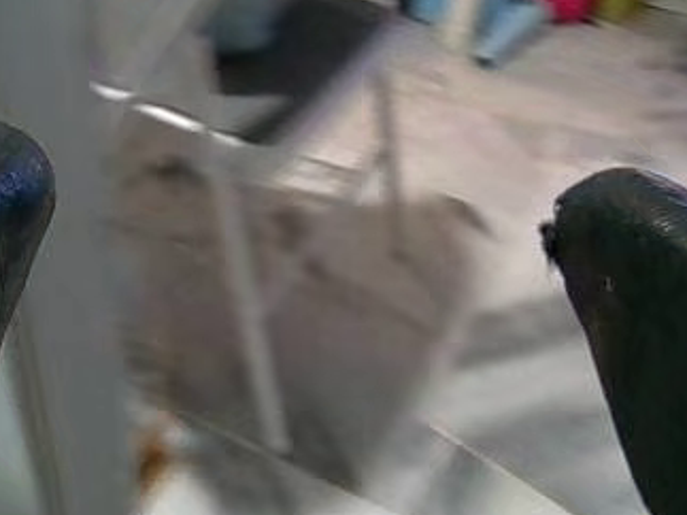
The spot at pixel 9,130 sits 105 millimeters from the camera.
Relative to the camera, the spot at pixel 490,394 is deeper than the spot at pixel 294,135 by 295 millimeters.
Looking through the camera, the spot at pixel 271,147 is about 807 millimeters away.
